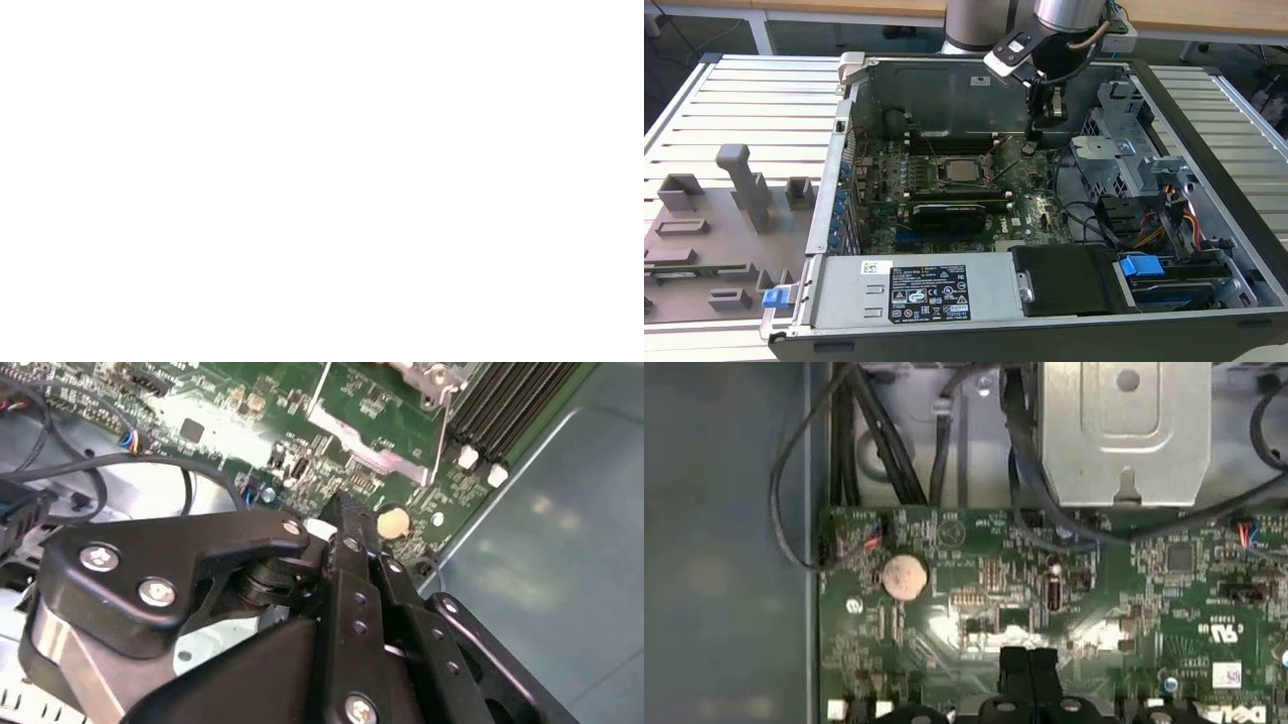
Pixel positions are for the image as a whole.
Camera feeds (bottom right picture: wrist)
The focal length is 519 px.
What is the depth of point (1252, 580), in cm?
23.0
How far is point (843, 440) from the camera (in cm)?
24.5
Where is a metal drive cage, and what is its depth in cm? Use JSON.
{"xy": [1123, 396], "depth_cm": 14.7}
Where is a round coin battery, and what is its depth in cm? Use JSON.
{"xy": [902, 573], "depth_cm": 22.6}
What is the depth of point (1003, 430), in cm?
24.3
